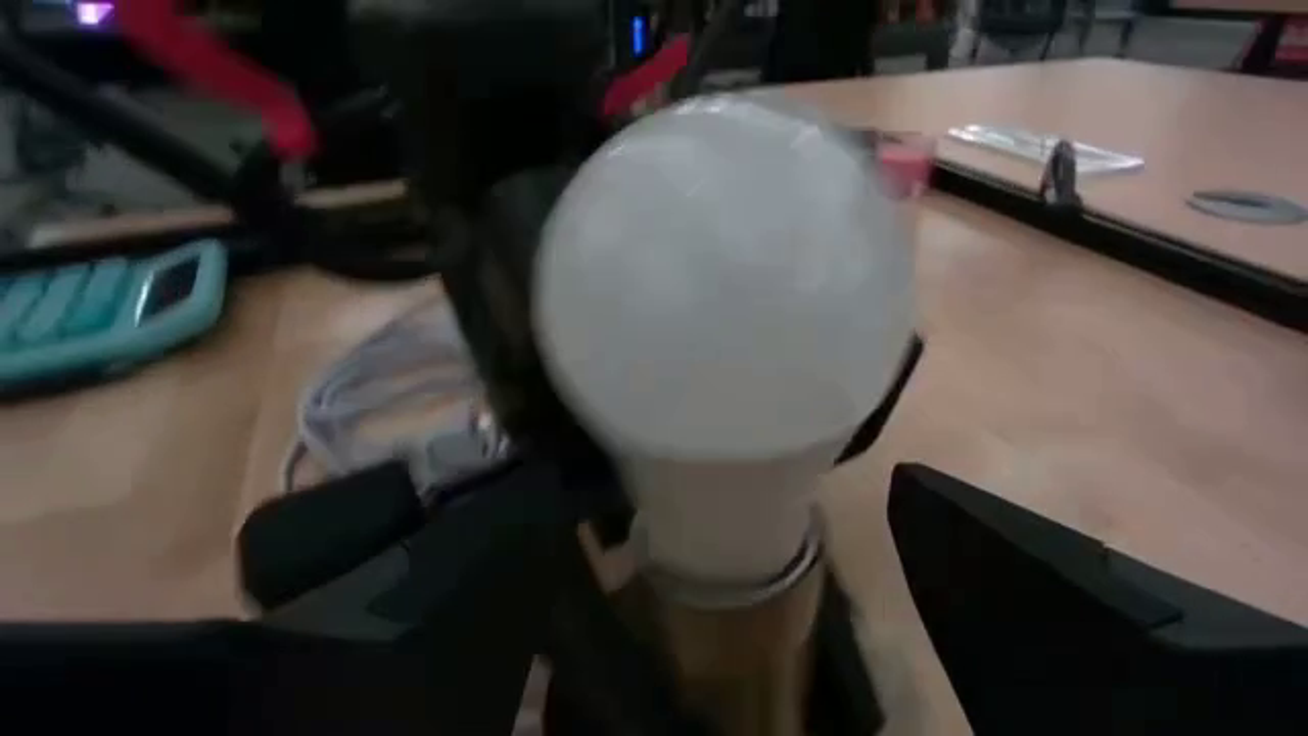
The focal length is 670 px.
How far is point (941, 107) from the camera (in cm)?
85.6
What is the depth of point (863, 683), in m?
0.157
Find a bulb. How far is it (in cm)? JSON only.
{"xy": [724, 317], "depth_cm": 8.5}
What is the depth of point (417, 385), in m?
0.325
